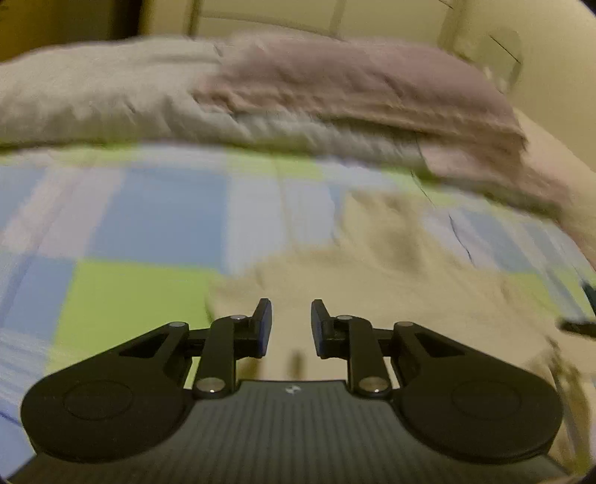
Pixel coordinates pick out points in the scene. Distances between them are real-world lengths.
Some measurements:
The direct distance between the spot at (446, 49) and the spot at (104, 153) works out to 228.4 centimetres.
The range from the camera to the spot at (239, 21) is 133.6 centimetres.
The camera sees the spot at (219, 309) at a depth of 21.6 centimetres.
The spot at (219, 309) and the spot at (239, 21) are 184.5 centimetres apart.
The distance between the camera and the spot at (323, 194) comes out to 38.1 centimetres.
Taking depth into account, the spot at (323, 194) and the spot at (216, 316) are 23.5 centimetres apart.
